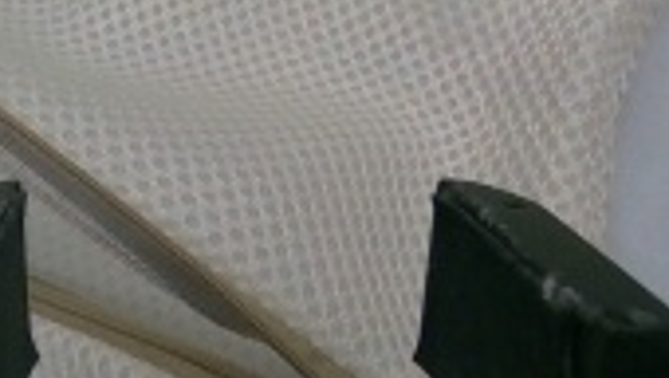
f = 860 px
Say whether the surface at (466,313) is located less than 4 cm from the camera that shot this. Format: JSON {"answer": false}
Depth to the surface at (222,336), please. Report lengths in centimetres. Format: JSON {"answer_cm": 14.9}
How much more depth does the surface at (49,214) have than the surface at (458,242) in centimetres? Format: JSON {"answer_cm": 5.8}
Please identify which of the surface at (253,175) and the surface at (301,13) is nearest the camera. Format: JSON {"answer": "surface at (253,175)"}
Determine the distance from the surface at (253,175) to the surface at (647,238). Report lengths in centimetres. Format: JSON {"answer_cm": 8.2}
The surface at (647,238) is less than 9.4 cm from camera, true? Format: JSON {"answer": false}
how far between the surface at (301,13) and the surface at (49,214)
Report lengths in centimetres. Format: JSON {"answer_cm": 7.6}
